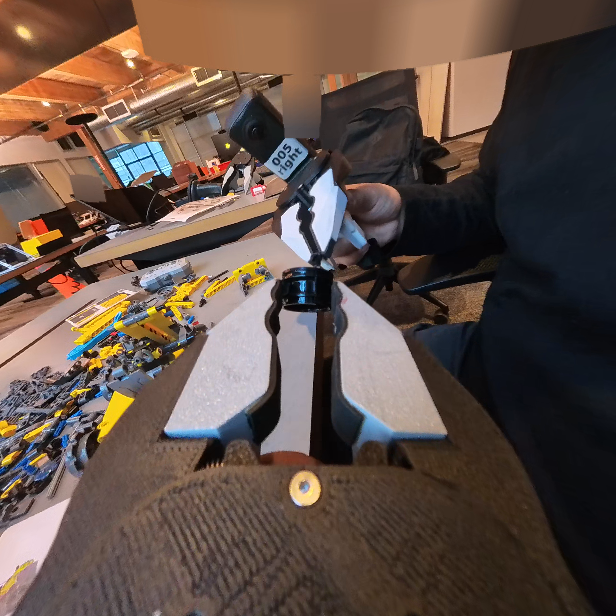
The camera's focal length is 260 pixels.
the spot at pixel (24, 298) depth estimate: 4105 mm.
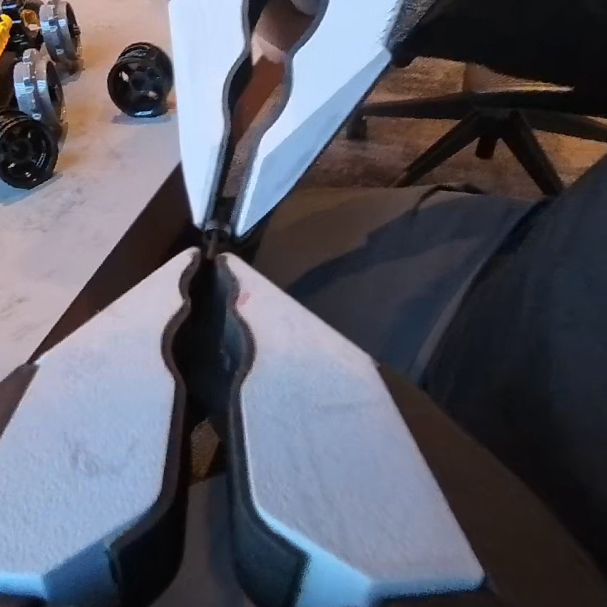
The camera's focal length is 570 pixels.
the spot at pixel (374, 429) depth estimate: 86 mm.
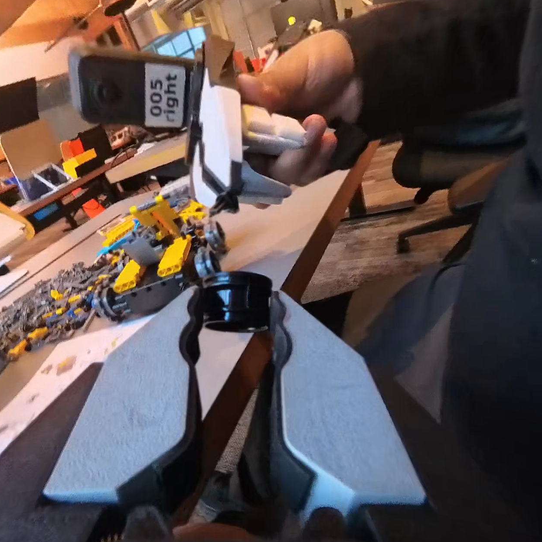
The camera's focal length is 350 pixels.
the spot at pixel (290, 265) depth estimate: 328 mm.
